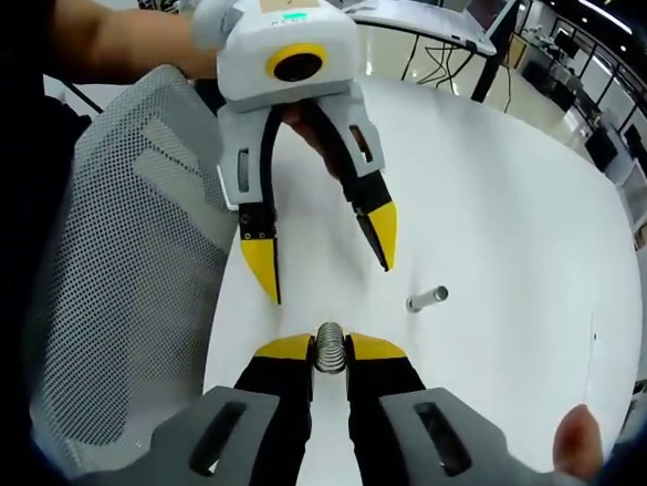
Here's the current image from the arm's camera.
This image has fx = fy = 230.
**Tell me the distance between the spot at pixel (129, 199) and the spot at pixel (492, 200). In centimetres, please. Tell me briefly.**
My estimate is 41.3 centimetres.

**What's the camera depth reading for the spot at pixel (129, 199)? In centimetres, please. Tell me briefly.**
15.0 centimetres or so.

**Please tell me the depth of the spot at pixel (296, 328) as seen from the camera. In centimetres, please. Tell me briefly.**
That's 19.9 centimetres.

**Does the spot at pixel (347, 80) appear closer to the camera than the spot at pixel (492, 200) in this picture?**
Yes

**Estimate the camera's range to the spot at pixel (494, 213). In centimetres, please. Tell me briefly.**
I'd estimate 24.9 centimetres.

**How far back from the lens is the spot at pixel (337, 204)? In centimetres, please. Tell me briefly.**
It's 24.9 centimetres away.

**Compute the depth of the spot at pixel (154, 275) in camera coordinates. In centimetres, please. Tell me briefly.**
Approximately 18.5 centimetres.

